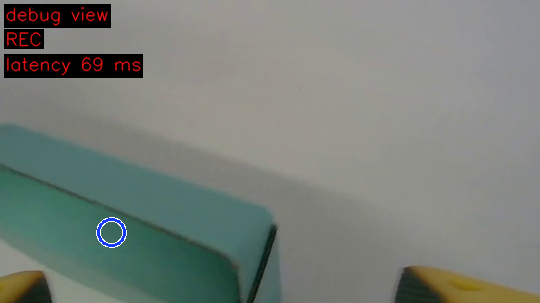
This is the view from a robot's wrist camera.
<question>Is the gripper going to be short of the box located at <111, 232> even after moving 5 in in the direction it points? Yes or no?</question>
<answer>No</answer>
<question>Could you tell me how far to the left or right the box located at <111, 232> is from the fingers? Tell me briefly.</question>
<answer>1.8 in to the left, approximately.</answer>
